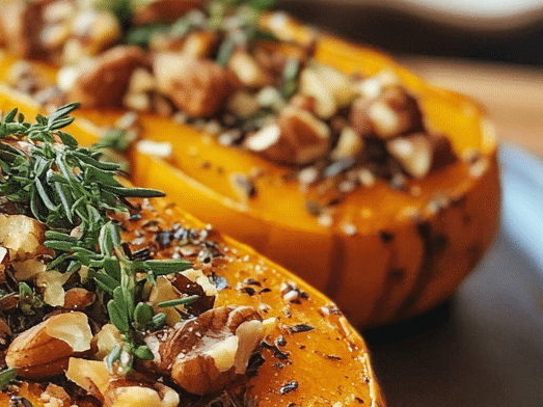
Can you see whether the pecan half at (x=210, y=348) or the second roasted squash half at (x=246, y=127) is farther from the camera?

My answer is the second roasted squash half.

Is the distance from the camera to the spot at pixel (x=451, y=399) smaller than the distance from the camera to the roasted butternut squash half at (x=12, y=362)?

no

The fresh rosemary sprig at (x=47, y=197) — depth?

Close to 39.2 cm.

